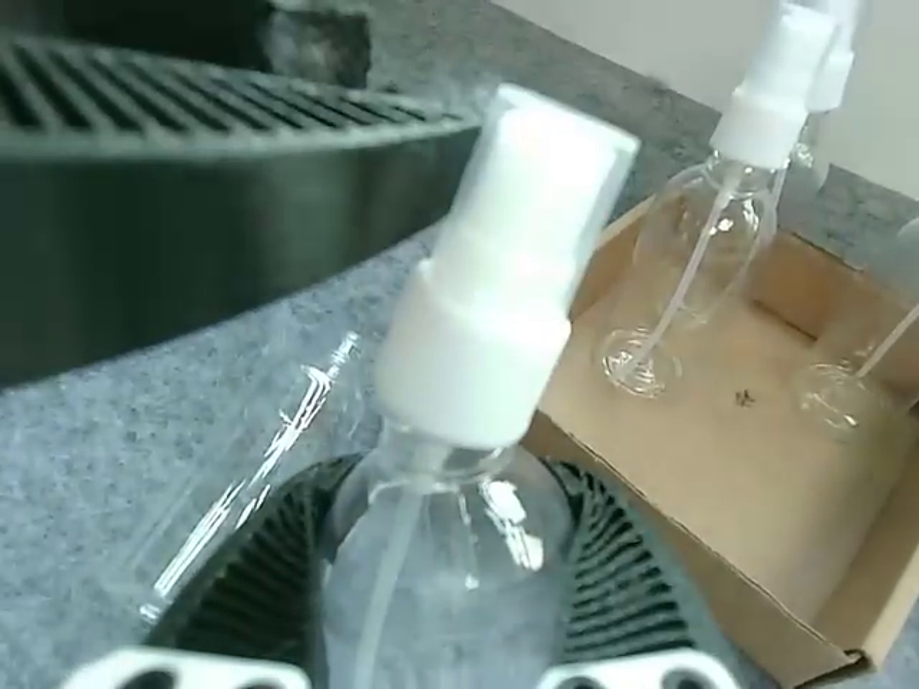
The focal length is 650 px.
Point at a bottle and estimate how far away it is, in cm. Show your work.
Location: (710, 221)
Opposite edges: (678, 175), (773, 232)
Apparent size = √((773 − 678)² + (232 − 175)²) = 111 px
True size ≈ 3.5 cm
Depth = focal length × true size / apparent size = 650 × 3.5 / 111 = 20.5 cm
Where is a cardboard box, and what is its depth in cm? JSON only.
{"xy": [793, 523], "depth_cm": 23.8}
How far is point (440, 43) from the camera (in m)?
0.440
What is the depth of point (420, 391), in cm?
8.6
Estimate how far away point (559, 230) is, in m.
0.080
